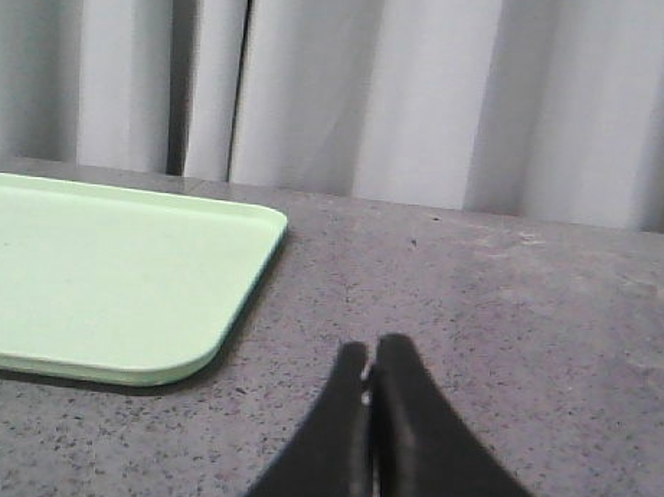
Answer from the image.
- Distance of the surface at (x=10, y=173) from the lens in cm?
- Approx. 65 centimeters.
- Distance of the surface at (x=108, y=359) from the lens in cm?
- Approx. 36 centimeters.
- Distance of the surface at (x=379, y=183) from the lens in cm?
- Approx. 68 centimeters.
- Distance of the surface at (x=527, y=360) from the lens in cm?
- Approx. 40 centimeters.
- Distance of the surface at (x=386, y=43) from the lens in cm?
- Approx. 63 centimeters.
